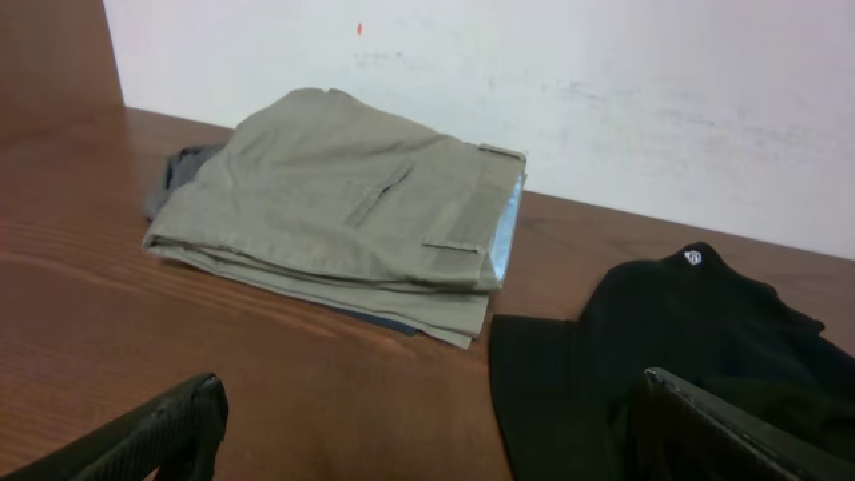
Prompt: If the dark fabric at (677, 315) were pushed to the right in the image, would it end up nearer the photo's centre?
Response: no

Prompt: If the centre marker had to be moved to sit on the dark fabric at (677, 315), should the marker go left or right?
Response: right

